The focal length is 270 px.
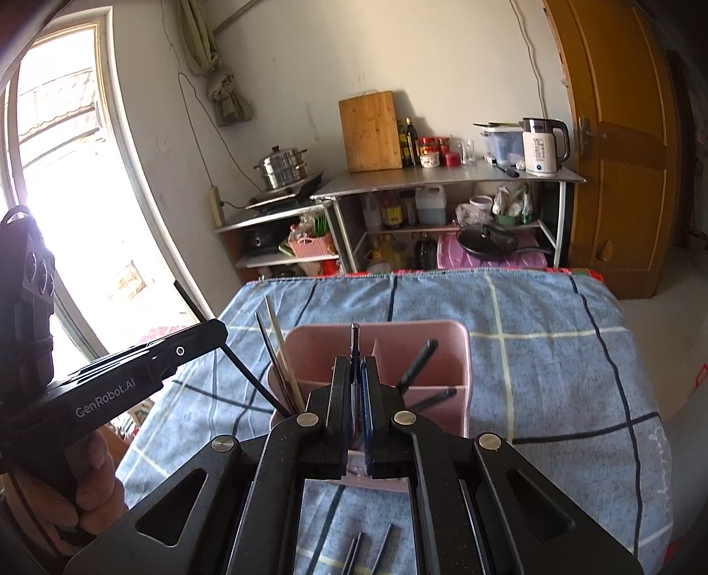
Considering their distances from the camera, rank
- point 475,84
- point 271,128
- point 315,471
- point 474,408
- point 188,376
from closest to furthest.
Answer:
point 315,471, point 474,408, point 188,376, point 475,84, point 271,128

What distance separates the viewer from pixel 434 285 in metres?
0.453

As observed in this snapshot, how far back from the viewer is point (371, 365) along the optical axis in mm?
110

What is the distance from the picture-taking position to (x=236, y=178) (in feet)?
4.845

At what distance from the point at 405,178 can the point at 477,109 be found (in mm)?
613

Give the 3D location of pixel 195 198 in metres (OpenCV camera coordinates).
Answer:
(-0.852, -0.534, 1.232)

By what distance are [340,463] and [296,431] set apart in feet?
0.052

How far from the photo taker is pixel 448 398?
0.562 ft

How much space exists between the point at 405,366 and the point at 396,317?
0.199 m

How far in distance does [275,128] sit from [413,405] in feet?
5.713

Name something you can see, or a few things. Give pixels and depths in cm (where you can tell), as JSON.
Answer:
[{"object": "cloth", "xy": [553, 354], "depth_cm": 27.8}, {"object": "dark metal utensil", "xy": [354, 339]}, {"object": "wooden door", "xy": [620, 133]}, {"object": "table stand metal shelves", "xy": [443, 182], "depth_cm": 96.1}]

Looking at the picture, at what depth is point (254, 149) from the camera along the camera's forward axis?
151.2 cm

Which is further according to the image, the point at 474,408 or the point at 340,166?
the point at 340,166

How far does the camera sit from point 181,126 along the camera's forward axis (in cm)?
104.1

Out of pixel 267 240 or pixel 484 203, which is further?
pixel 267 240

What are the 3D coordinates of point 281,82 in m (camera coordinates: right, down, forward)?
(-0.424, -1.276, 1.209)

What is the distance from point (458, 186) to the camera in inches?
52.36

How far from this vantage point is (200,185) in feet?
4.085
